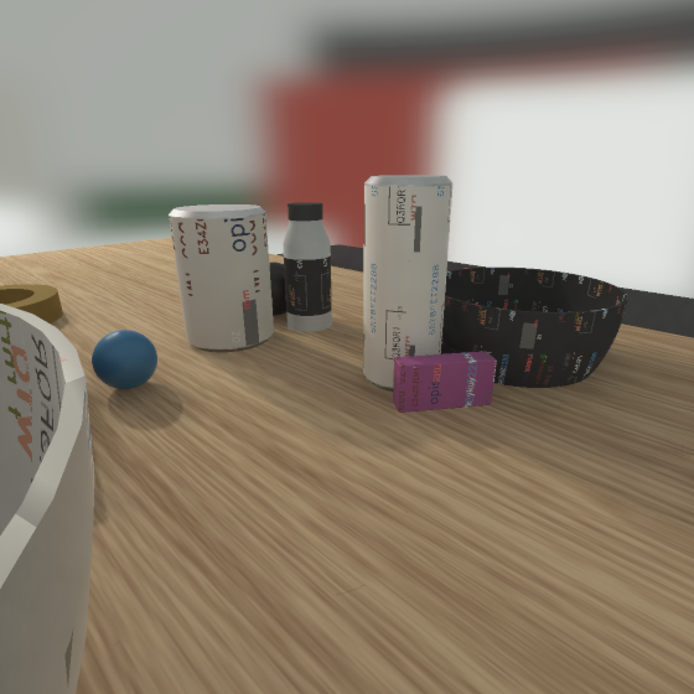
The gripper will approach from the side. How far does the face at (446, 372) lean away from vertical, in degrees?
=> 0
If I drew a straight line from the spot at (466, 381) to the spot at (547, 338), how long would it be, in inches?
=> 2
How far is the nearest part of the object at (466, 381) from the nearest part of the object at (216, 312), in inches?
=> 6
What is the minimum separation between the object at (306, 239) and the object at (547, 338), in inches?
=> 4
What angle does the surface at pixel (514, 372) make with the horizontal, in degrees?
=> 70
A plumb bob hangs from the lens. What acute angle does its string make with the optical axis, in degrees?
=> 69
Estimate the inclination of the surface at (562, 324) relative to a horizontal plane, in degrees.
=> 88
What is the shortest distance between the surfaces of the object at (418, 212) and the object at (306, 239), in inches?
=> 4
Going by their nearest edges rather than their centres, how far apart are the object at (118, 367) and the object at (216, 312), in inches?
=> 2
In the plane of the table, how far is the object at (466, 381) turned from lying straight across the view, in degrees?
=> 9
